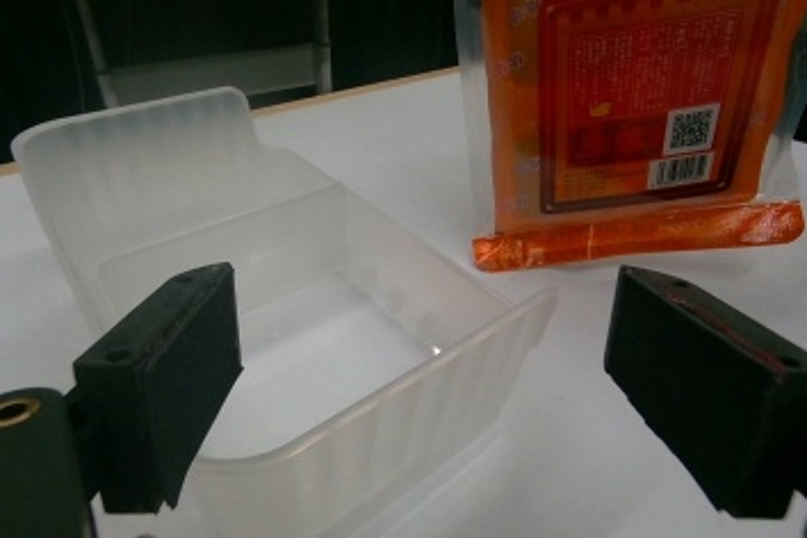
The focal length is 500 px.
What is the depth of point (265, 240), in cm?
26.2
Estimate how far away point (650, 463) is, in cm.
21.4
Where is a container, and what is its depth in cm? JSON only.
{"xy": [270, 299], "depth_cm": 28.5}
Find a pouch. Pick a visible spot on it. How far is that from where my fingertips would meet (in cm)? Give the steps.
Where the fingertips would meet: at (418, 297), depth ~ 11.4 cm
Pouch: at (641, 117), depth ~ 26.6 cm
Forward = object depth - fingertip depth = 26.6 - 11.4 = 15.2 cm
Right of the fingertips ~ 13.4 cm
Down from the fingertips ~ -8.7 cm
Total distance = sqrt(forward**2 + right**2 + down**2) = sqrt(15.2**2 + 13.4**2 + (-8.7)**2) = 22.1 cm
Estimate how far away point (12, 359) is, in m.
0.252
